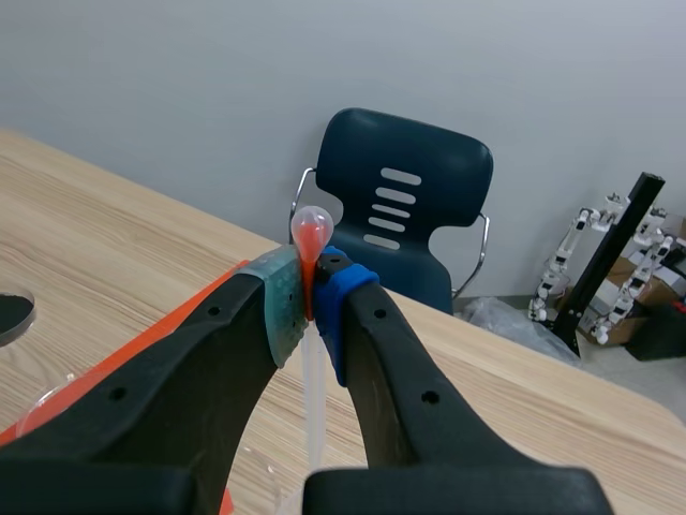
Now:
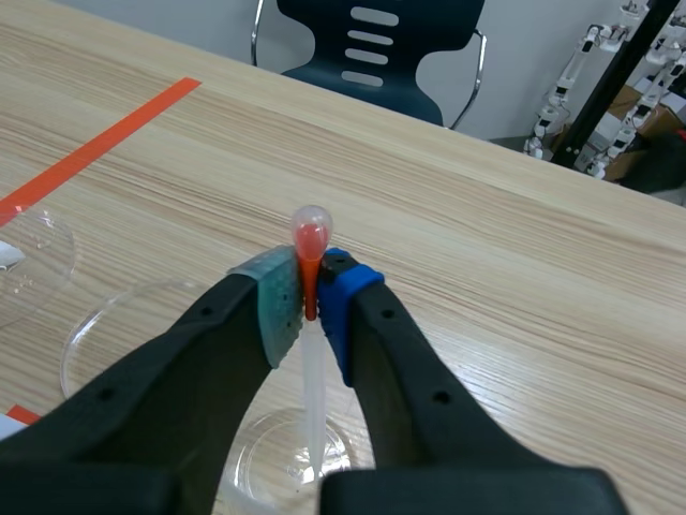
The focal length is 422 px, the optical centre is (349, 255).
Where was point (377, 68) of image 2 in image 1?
[395, 234]
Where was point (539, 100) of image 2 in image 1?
[541, 265]
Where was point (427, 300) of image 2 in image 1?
hidden
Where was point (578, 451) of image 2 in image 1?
out of view
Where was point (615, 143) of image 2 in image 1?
[615, 309]
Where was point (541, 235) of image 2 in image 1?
[526, 420]
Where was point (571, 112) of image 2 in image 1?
[571, 278]
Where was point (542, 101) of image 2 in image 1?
[544, 266]
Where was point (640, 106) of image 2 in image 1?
[634, 279]
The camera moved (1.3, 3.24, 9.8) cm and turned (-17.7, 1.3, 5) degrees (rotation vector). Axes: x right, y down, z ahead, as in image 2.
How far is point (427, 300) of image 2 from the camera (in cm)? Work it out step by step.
Same point in image 1: hidden, so can't triangulate
Depth by eye ~ 29.1 cm
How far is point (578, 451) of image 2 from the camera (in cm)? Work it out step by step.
Same point in image 1: out of view, so can't triangulate
Depth by eye ~ 23.8 cm
